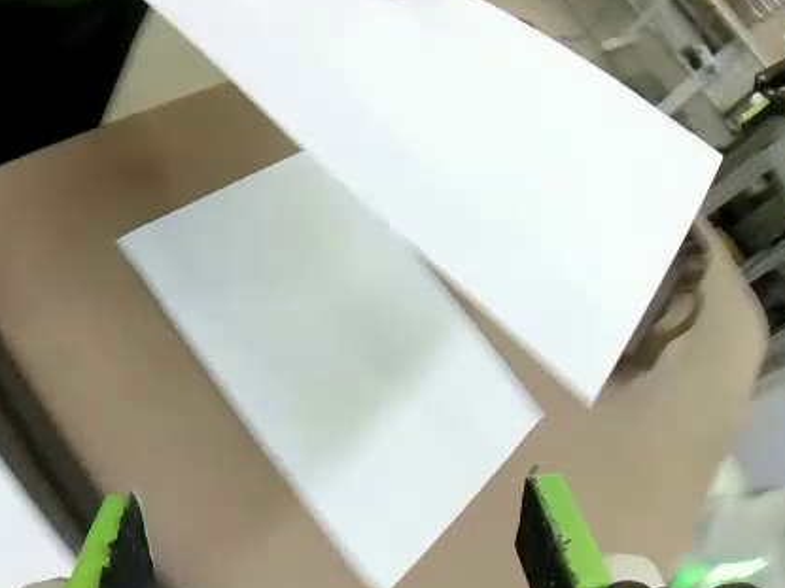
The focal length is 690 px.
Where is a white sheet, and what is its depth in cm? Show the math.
Pixel: (356, 369)
Edges: (221, 190), (461, 509)
Apparent size = √((461 - 221)² + (509 - 190)²) = 399 px
True size ≈ 29.2 cm
Depth = focal length × true size / apparent size = 690 × 29.2 / 399 = 50.5 cm
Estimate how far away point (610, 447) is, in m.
0.56
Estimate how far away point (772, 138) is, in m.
1.76
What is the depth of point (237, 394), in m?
0.43
